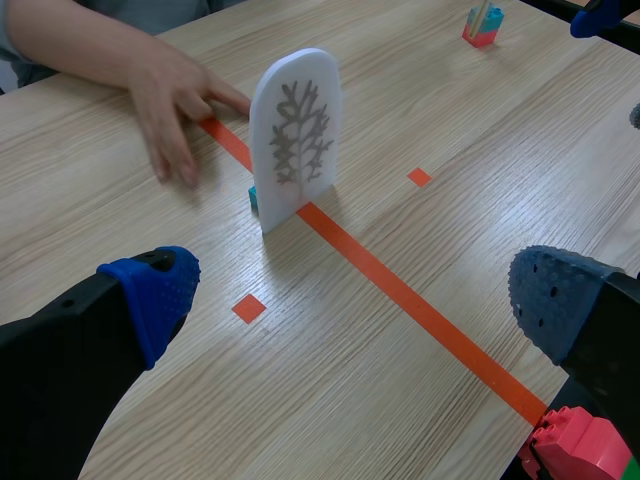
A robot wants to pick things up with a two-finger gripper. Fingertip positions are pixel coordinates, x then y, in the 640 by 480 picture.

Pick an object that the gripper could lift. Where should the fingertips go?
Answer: [[245, 124], [344, 74]]

